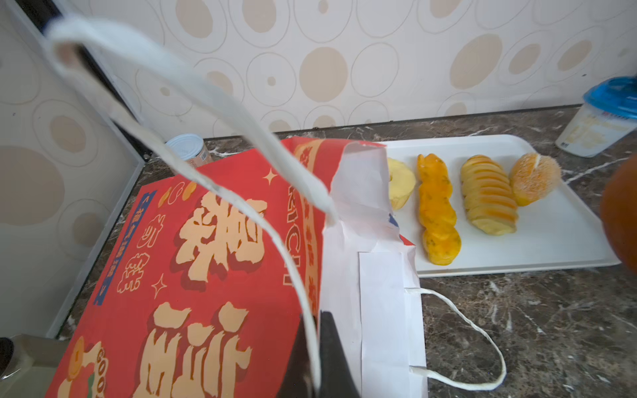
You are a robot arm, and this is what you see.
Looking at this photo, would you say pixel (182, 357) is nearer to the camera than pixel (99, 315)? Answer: yes
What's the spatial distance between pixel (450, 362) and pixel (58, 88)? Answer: about 69.8 cm
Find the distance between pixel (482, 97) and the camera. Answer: about 54.5 cm
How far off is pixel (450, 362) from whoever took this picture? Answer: about 25.7 cm
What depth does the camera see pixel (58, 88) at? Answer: about 37.6 cm
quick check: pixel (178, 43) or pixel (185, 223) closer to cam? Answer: pixel (185, 223)
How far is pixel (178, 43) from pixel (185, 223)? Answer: about 40.2 cm
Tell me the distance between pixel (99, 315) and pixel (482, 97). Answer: about 75.2 cm
